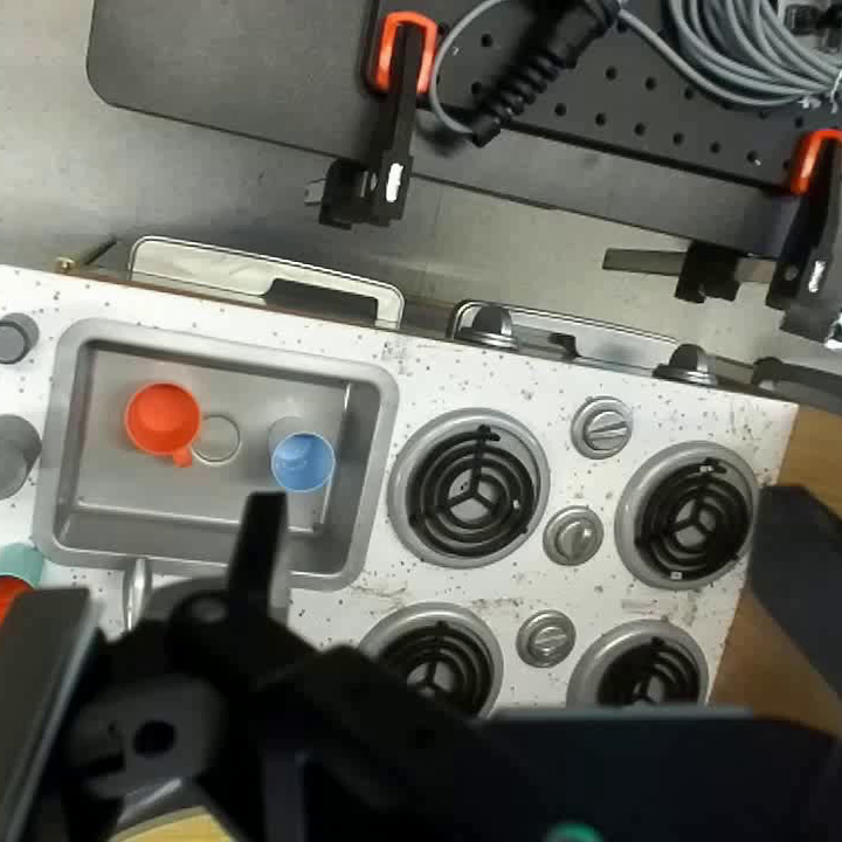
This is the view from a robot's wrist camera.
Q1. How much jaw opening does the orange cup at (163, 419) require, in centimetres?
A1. About 5.6 cm, judging by the image.

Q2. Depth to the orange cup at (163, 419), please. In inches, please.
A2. Maybe 25.3 in.

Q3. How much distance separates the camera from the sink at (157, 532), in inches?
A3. Estimated at 26.6 in.

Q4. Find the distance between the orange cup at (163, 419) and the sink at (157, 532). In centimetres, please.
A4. About 9.6 cm.

